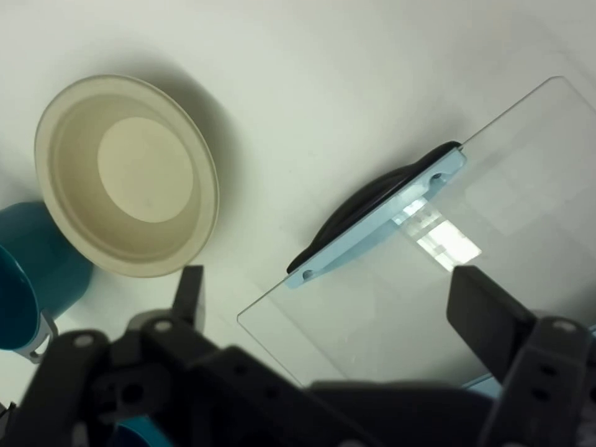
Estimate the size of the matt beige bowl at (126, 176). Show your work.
Real size ≈ 15.2 cm
Opposite edges: (79, 81), (174, 270)
Size in pixels = √((174 - 79)² + (270 - 81)²) = 212 px
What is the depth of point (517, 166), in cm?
27.9
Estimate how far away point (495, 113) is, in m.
0.272
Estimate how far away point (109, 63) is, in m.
0.348
